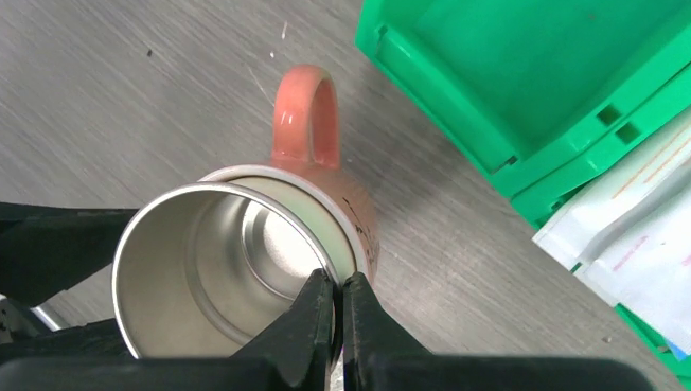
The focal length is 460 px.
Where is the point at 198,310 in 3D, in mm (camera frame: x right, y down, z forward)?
(-56, 44, 171)

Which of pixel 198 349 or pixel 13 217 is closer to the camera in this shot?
pixel 198 349

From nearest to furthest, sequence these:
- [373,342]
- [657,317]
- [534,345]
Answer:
[373,342] → [657,317] → [534,345]

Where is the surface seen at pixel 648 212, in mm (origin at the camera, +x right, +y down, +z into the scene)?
(128, 7, 192)

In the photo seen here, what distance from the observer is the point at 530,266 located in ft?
0.887

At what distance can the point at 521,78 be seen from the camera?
0.256 m

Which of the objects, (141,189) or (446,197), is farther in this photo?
(141,189)

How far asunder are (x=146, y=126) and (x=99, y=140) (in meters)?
0.052

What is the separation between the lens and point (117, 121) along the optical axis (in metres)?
0.362

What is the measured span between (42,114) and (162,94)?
13.0cm

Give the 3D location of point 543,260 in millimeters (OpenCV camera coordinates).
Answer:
(116, 38, 267)

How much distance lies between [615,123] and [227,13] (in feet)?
0.816

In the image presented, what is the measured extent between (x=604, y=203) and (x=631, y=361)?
0.409 feet

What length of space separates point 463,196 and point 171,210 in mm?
183

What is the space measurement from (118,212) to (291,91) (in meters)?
0.118

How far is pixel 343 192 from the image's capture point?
6.53 inches

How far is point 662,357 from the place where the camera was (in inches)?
8.69

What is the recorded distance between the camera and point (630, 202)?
188 millimetres

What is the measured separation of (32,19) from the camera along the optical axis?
14.86 inches

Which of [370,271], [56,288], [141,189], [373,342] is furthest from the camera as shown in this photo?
[141,189]

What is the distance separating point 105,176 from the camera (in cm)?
37.6

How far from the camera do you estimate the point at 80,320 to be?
41.5 cm
